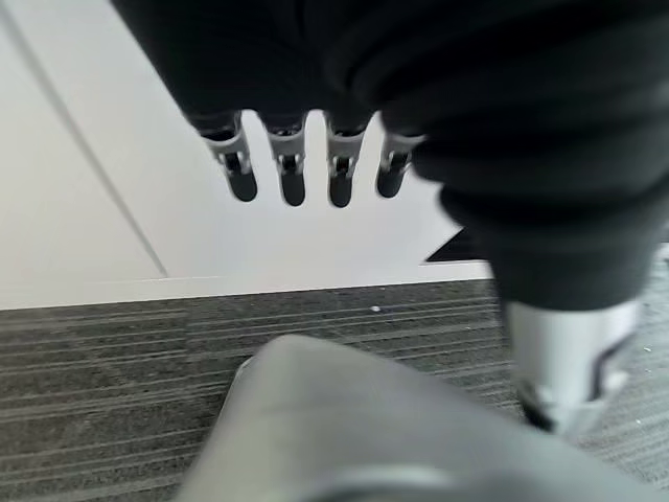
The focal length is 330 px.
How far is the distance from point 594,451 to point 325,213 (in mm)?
699

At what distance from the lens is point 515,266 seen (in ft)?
0.208

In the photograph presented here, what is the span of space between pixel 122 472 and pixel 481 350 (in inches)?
24.64

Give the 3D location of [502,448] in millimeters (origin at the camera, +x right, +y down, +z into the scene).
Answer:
(47, 52, 94)

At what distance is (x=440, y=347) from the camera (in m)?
0.631

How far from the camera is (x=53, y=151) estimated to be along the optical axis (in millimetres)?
239

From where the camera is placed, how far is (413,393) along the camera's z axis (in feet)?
0.390

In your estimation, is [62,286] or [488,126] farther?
[62,286]

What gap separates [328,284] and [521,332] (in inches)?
20.96

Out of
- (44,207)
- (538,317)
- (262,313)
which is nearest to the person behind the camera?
(538,317)

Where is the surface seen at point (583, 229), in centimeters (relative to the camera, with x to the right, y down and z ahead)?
(3.9, -0.6, 5.3)

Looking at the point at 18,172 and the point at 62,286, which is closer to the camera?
the point at 18,172

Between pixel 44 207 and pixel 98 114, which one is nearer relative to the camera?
pixel 98 114

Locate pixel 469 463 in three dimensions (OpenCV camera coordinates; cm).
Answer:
(3.6, 5.4, 9.1)

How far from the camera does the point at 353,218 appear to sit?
1.296 ft

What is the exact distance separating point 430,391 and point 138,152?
0.270 metres

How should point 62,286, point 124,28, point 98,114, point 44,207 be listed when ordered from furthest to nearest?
point 62,286 > point 44,207 > point 98,114 > point 124,28

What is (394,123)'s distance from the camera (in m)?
0.061

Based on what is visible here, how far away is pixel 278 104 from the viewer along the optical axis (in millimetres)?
77

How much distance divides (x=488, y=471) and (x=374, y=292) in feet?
1.829

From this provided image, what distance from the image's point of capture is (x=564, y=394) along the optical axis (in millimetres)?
78

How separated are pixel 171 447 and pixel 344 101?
550mm

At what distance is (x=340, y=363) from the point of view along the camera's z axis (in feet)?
0.459
